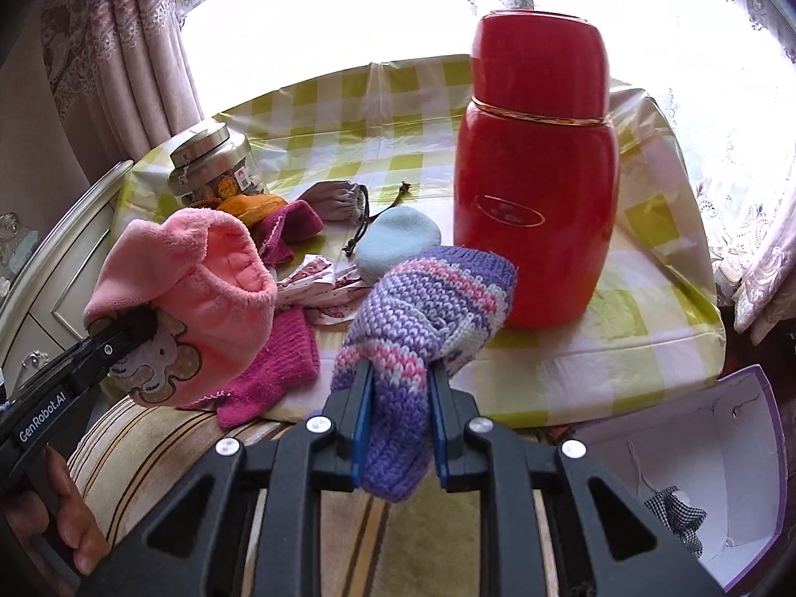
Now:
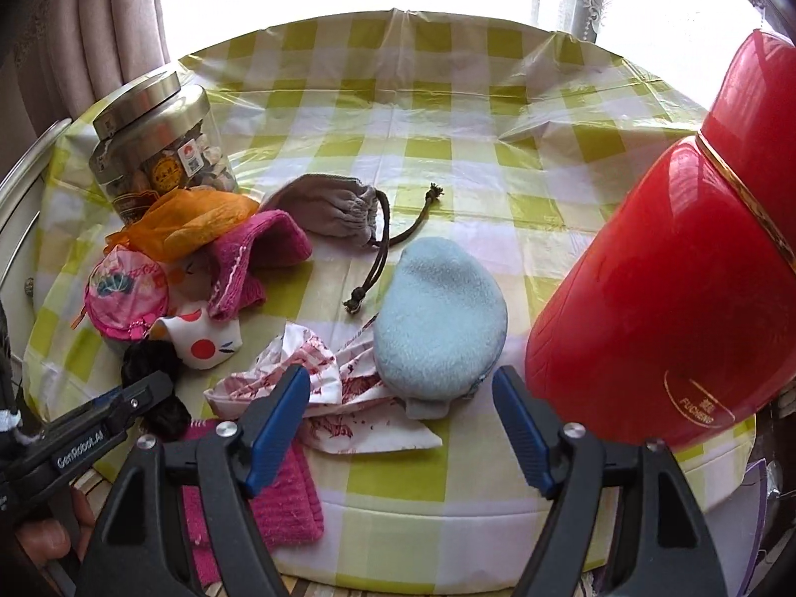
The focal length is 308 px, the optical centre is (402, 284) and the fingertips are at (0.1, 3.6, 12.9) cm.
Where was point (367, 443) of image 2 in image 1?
[352, 314]
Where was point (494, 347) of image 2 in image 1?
[426, 250]
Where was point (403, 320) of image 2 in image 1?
[371, 241]
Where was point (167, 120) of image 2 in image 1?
[224, 156]
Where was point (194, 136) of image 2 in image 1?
[243, 165]
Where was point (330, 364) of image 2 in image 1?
[328, 267]
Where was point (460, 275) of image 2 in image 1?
[409, 221]
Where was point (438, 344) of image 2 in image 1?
[390, 249]
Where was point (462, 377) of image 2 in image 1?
[402, 261]
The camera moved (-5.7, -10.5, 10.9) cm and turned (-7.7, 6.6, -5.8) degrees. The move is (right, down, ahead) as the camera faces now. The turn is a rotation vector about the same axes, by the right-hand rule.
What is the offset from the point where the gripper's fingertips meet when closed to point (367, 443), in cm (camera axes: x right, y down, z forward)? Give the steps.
In image 1: (352, 314)
Lens distortion: too large to triangulate
Estimated depth ≈ 15.7 cm
Right of the camera ≈ -2.0 cm
Down from the camera ≈ 9.0 cm
Offset = (right, down, depth) - fingertips = (-2.0, 9.0, 15.7) - (0.1, 3.6, 12.9) = (-2.1, 5.4, 2.8) cm
Between the fingers? no
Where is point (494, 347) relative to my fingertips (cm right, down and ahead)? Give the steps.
In image 1: (426, 250)
Lens distortion: small
Corrected for the turn = (426, 250) rotated by (7.7, -6.6, 5.8) degrees = (396, 208)
Parallax in y = 208 - 347 = -139 px
Pixels from centre = 208 - 284 = -76 px
Depth = (focal length * move down - pixels from centre * move ahead) / parallax = (308 * (-10.5) - (-76) * 10.9) / (-139) = (-3234 - (-828.4)) / (-139) = -2405.6 / (-139) = 17.3 cm
Right of the camera ≈ 5.4 cm
Down from the camera ≈ 3.7 cm
Offset = (right, down, depth) - fingertips = (5.4, 3.7, 17.3) - (0.1, 3.6, 12.9) = (5.3, 0.1, 4.4) cm
Between the fingers? no
